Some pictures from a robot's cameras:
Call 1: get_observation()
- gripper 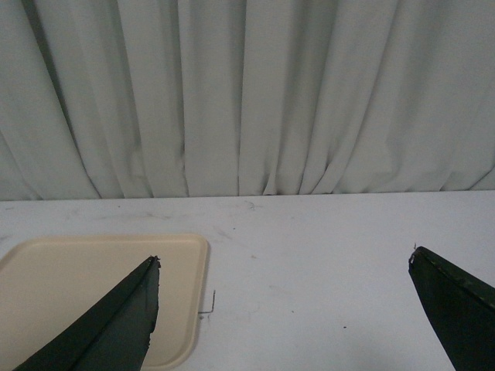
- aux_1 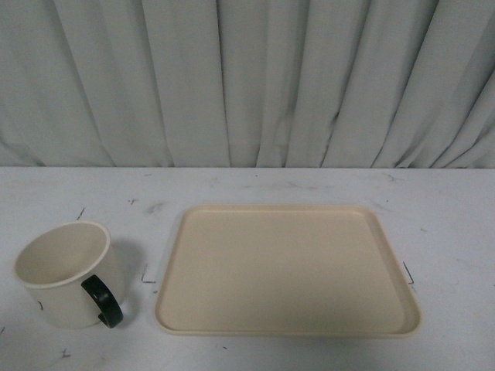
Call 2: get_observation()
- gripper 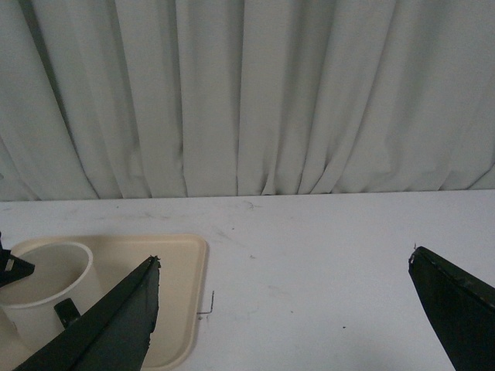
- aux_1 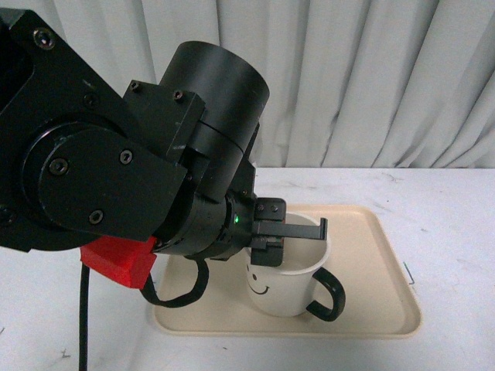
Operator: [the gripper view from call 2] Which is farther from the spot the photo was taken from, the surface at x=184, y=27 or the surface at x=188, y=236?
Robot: The surface at x=188, y=236.
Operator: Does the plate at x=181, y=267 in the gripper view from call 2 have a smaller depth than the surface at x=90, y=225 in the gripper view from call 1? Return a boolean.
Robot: True
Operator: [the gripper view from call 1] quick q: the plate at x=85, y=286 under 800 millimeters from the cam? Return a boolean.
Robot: True
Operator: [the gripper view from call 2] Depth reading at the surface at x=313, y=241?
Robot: 503 millimeters.
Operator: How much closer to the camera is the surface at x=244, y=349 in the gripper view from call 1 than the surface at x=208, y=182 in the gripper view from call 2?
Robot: 242 millimeters.
